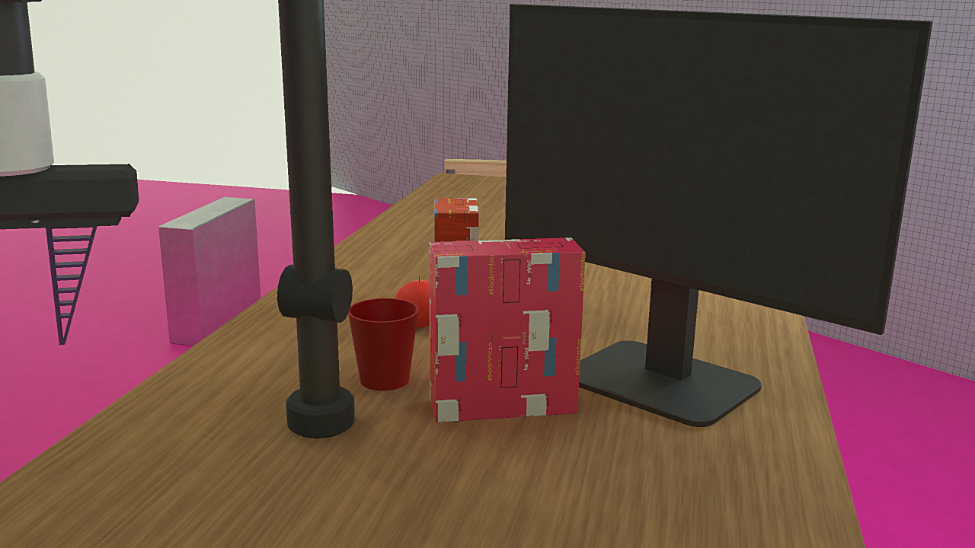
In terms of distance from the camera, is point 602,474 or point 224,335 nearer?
point 602,474

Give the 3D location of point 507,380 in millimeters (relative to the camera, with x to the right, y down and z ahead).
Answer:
(24, 127, 1101)

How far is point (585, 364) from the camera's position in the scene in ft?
4.100

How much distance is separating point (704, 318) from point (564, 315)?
444mm

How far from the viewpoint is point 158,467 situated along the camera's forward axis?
99.3 cm

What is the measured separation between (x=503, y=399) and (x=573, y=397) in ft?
0.280

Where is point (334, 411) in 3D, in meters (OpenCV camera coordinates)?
(-0.173, 0.156, 1.055)

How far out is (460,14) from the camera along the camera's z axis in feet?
16.713

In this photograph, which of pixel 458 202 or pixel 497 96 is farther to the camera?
pixel 497 96

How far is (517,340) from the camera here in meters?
1.087

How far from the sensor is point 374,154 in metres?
5.945

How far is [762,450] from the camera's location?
1048 mm

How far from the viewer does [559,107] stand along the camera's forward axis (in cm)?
122.1

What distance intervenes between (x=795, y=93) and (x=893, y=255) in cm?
20.2

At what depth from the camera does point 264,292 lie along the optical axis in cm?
426.1

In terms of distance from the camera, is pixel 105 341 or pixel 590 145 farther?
pixel 105 341

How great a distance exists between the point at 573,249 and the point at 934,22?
280.4 centimetres
